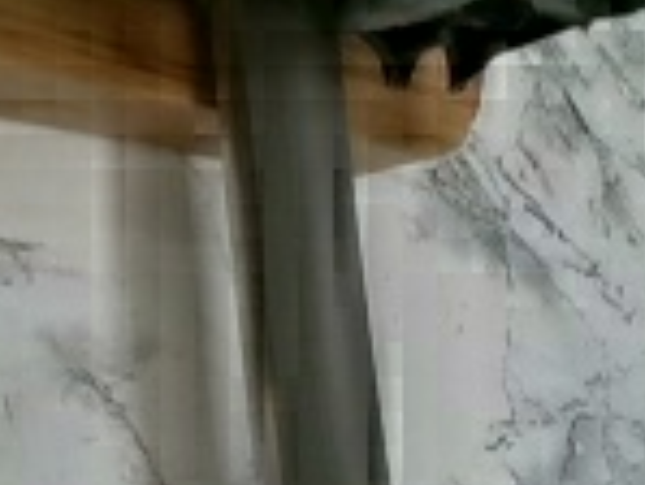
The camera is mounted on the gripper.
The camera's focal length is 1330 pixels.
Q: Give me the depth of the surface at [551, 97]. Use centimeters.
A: 28.7 cm.
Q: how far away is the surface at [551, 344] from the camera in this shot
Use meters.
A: 0.274 m.
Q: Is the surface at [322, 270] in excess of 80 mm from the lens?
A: Yes.
